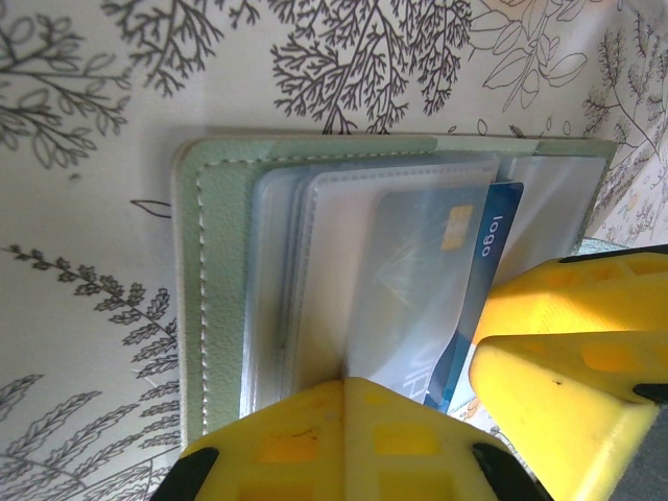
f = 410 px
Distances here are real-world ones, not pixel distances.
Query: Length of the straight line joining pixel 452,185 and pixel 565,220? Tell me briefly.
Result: Looks like 8.2cm.
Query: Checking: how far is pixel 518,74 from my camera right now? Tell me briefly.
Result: Estimated at 10.4cm.
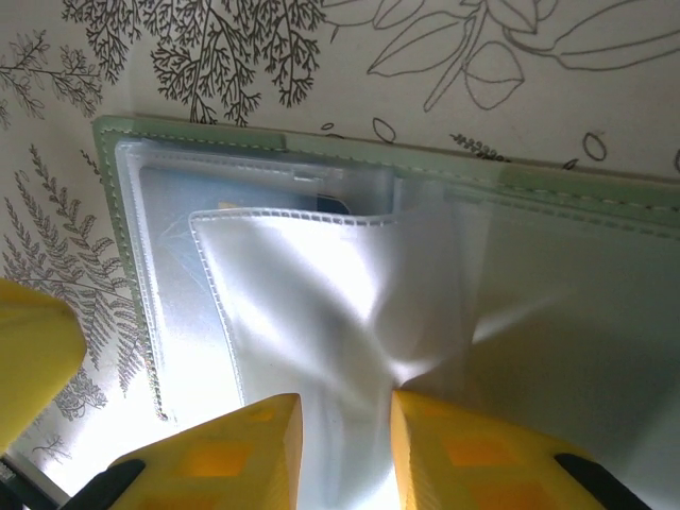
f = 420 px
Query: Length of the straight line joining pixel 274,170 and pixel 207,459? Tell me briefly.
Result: Looks like 5.3cm.
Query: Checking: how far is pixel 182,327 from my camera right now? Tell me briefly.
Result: Estimated at 12.6cm.
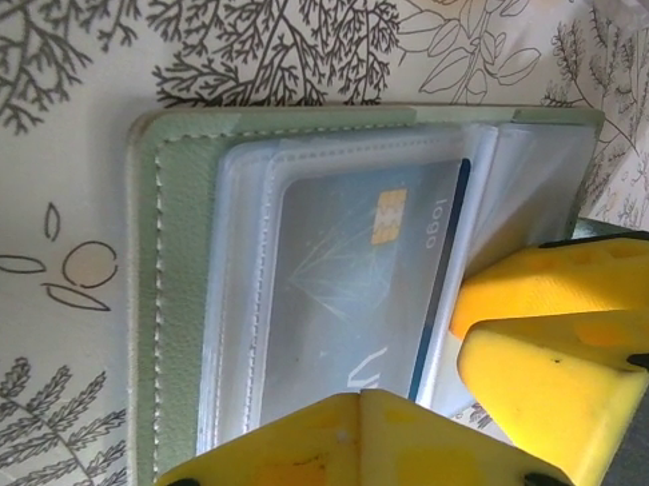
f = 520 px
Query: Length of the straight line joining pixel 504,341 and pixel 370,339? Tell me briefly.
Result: Looks like 3.0cm.
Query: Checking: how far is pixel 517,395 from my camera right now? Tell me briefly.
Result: Estimated at 11.3cm.
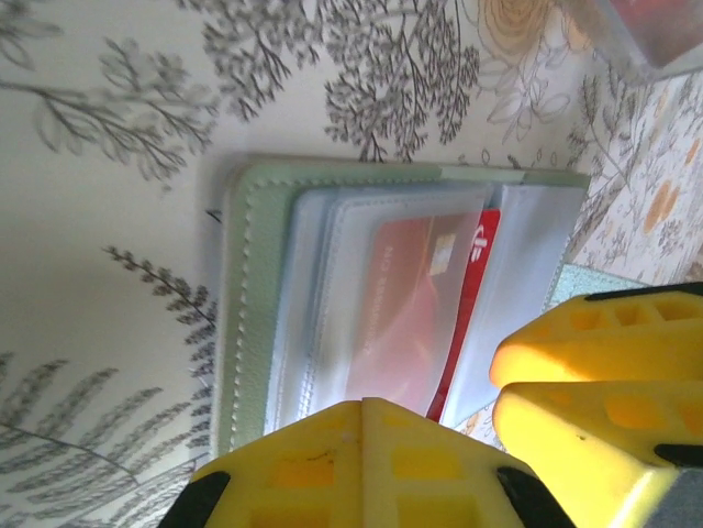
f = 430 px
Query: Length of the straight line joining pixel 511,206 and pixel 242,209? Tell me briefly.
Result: Looks like 8.6cm.
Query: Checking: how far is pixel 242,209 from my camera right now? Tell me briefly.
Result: Estimated at 7.6cm.
